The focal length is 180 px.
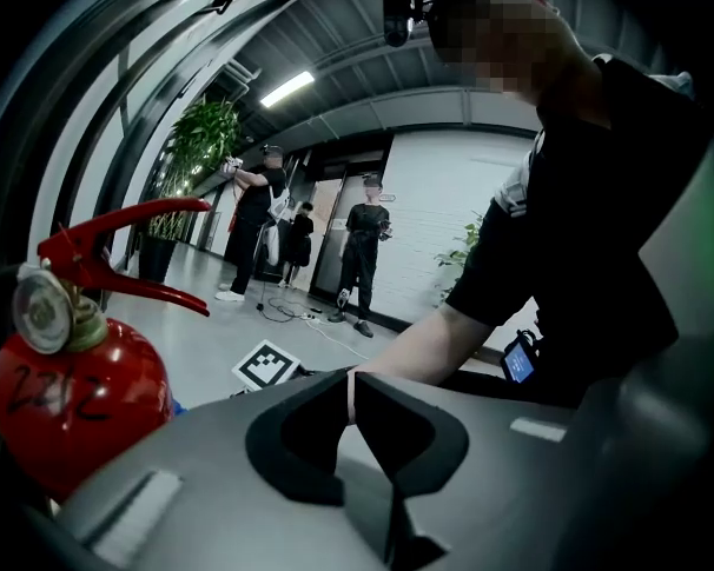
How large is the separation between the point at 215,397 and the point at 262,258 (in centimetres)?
302.7

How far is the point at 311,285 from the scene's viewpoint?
3.302 metres

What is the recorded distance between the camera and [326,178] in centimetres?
362.5

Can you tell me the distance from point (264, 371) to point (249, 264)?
67.08 inches

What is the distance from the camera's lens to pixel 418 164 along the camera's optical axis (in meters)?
2.420

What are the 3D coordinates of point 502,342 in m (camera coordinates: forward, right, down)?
(1.787, 1.790, 0.688)

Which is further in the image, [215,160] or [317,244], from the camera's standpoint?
[317,244]

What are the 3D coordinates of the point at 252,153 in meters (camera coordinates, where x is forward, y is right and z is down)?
(3.546, -2.671, -3.457)

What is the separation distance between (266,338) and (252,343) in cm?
12.5

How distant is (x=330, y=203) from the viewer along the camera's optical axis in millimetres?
3442

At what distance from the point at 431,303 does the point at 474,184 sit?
5.860ft

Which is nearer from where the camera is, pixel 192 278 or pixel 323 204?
pixel 192 278

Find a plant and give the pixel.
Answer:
(203,140)

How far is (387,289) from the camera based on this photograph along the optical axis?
248.8cm

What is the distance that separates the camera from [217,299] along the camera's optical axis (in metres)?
1.360

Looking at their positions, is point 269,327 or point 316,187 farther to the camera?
point 316,187

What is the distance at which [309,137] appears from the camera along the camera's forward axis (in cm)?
288.7

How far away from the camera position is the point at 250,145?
10.942 ft
